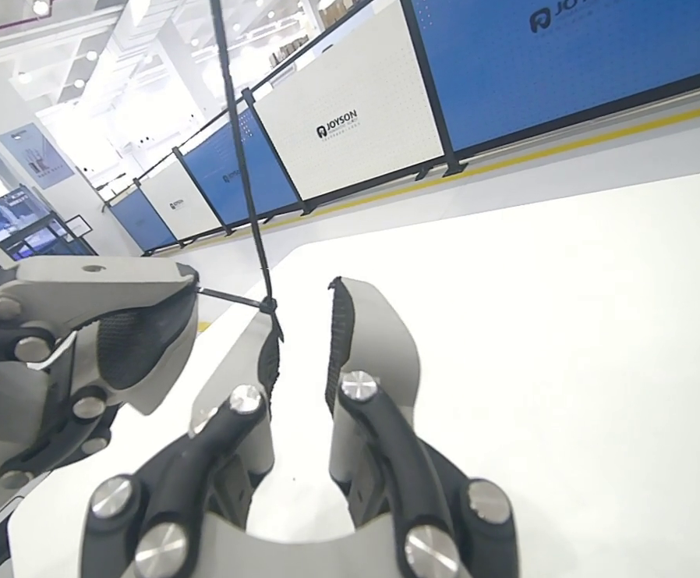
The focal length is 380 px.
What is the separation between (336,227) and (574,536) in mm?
2587

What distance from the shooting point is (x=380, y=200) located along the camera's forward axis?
2669 millimetres

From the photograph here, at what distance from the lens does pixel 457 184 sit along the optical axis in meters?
2.315

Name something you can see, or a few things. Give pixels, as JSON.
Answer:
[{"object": "zip tie", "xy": [235, 123]}]

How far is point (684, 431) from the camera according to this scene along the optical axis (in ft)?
0.629

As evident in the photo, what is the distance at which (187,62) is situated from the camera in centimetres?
671.6

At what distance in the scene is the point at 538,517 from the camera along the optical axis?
0.180 m

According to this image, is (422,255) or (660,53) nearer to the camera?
(422,255)

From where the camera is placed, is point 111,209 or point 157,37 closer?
point 111,209

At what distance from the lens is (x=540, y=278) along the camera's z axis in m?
0.328

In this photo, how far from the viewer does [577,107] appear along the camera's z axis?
6.773 feet

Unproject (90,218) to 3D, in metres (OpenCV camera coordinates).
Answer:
(-3.545, -0.956, 4.477)

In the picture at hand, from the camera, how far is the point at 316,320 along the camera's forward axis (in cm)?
42.4

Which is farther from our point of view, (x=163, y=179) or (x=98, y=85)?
(x=98, y=85)

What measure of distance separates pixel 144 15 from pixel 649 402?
8.584 m

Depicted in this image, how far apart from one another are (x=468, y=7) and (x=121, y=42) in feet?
22.701

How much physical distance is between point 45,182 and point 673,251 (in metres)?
5.674

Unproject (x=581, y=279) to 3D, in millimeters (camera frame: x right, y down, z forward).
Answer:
(182, -5, 307)
